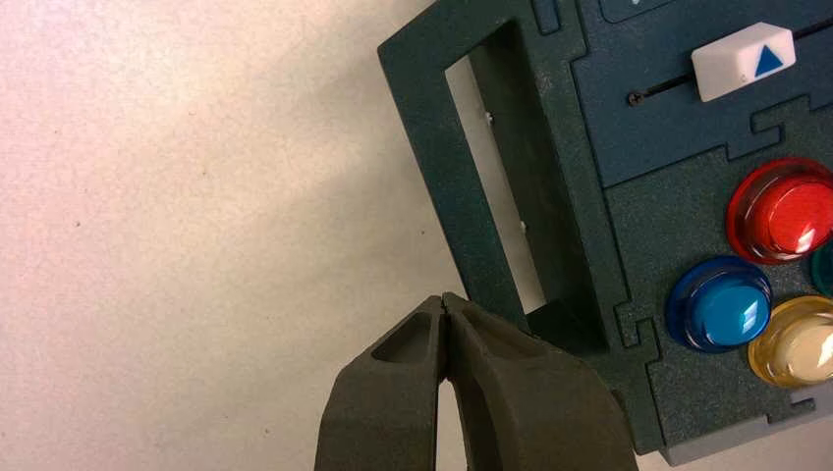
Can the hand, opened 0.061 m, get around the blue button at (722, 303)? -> yes
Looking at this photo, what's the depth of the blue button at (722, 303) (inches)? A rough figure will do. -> ~5 in
